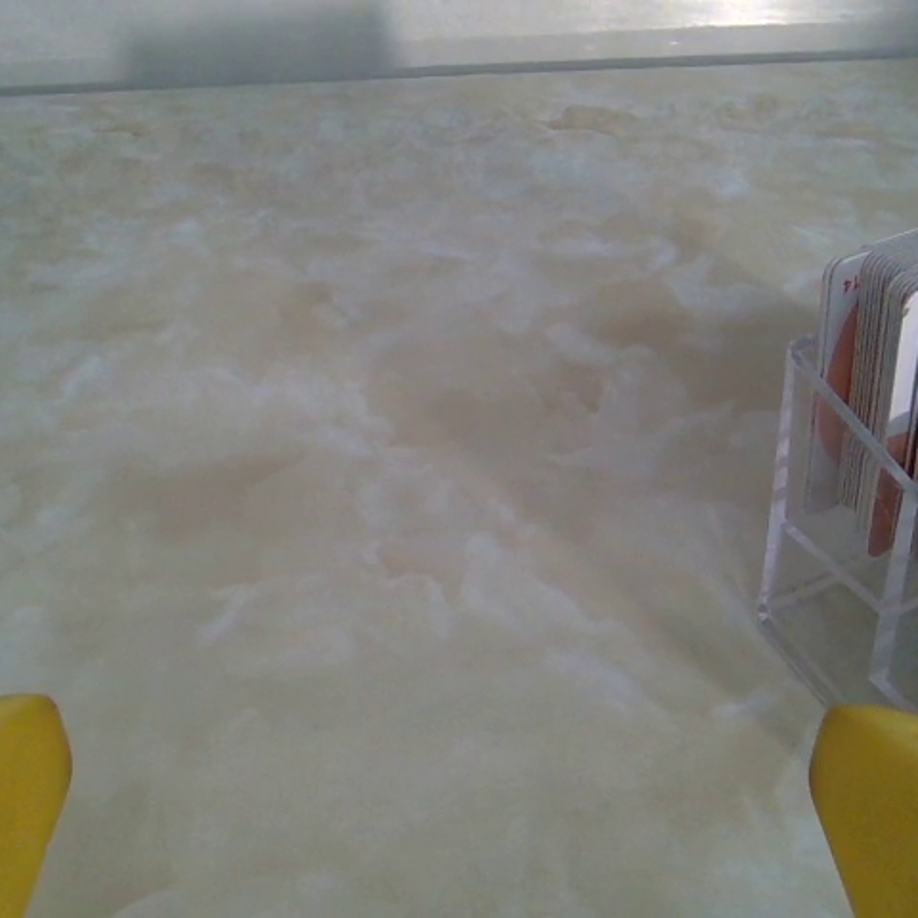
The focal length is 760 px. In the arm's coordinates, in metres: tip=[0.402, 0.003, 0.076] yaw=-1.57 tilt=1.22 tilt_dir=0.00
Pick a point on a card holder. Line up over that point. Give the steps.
Card holder: pixel (917, 635)
Going straight down, the gripper lands at: (433, 883)
Gap right in the image ≈ 0.098 m
Gap up in the image ≈ 0.041 m
Image right, in the arm's axes = (cos(yaw), sin(yaw)) = (cos(-1.57), sin(-1.57)) = (0.001, -1.000)
Image up, in the arm's axes = (-sin(yaw), cos(yaw)) = (1.000, 0.001)
Move = gap right * image right + gap up * image up = 0.098 * (0.001, -1.000) + 0.041 * (1.000, 0.001) = (0.041, -0.098) m
Target = tip + move = (0.402, 0.003) + (0.041, -0.098) = (0.443, -0.095) m
Length of the move = sqrt(0.041^2 + (-0.098)^2) = 0.106 m
Already lined up (within 0.02 m)? 0.106 >= 0.02, so no
